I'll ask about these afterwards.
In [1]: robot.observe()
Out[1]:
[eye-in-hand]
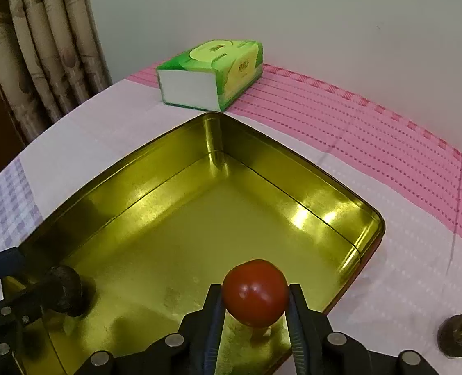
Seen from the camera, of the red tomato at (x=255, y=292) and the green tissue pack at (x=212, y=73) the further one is the green tissue pack.
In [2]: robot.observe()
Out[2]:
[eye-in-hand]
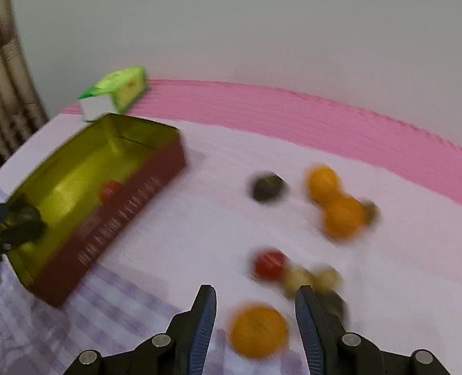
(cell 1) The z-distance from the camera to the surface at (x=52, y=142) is 330 millimetres.
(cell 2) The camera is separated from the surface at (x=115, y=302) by 192 millimetres.
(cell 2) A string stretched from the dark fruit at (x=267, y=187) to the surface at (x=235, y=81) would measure 317 millimetres.
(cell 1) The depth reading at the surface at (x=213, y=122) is 223 millimetres.
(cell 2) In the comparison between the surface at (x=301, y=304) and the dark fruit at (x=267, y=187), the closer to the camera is the surface at (x=301, y=304).
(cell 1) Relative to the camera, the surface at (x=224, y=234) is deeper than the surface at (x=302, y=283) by 32 millimetres.
